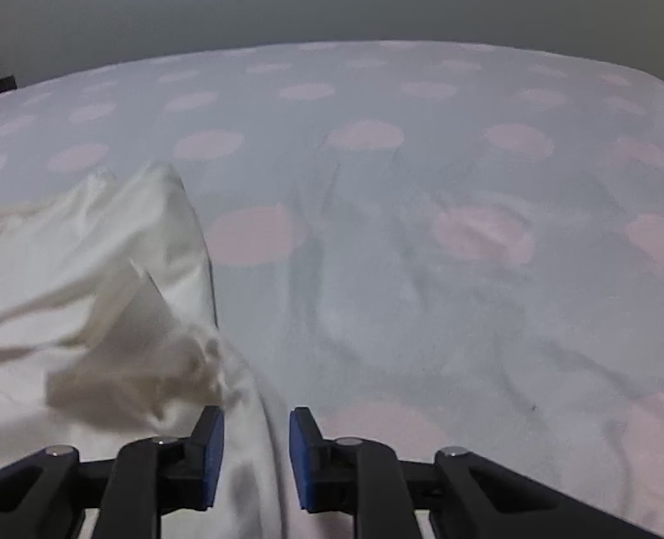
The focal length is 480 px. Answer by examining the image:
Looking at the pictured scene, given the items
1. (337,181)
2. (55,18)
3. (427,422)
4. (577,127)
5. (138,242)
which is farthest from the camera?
(55,18)

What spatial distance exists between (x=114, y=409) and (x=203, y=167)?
0.270 m

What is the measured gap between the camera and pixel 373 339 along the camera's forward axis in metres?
0.234

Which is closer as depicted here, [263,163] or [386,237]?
[386,237]

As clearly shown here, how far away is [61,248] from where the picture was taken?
11.56 inches

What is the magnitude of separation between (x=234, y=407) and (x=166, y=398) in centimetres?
2.6

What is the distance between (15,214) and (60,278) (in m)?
0.138

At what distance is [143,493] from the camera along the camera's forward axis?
6.7 centimetres

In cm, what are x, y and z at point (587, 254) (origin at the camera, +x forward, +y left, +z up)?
(28.4, -17.0, 1.2)

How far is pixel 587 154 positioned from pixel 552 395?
1.007ft

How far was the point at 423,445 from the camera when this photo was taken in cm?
18.2

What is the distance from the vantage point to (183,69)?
28.54 inches

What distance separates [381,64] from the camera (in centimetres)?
66.5

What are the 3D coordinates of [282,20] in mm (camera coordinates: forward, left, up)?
(1617, 160, 942)

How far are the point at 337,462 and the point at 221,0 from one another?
1.874 m

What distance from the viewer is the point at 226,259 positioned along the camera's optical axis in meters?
0.283

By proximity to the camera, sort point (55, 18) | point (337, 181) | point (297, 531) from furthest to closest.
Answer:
point (55, 18)
point (337, 181)
point (297, 531)

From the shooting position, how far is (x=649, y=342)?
0.714 ft

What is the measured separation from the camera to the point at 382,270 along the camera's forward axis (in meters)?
0.278

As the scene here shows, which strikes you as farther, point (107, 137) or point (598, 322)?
point (107, 137)

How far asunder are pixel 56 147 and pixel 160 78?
10.69 inches

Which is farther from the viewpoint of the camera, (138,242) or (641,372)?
(138,242)

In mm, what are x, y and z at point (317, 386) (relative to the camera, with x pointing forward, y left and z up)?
(209, 6, -52)
